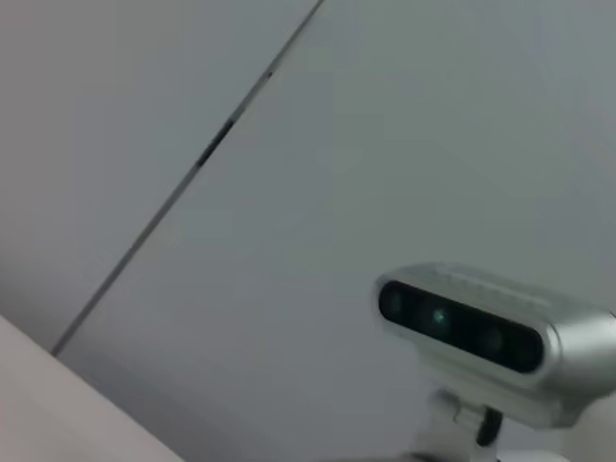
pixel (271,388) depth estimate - 70.8 cm
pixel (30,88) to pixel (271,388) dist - 27.8 cm
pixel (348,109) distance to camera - 66.8 cm
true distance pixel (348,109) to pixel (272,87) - 5.6 cm
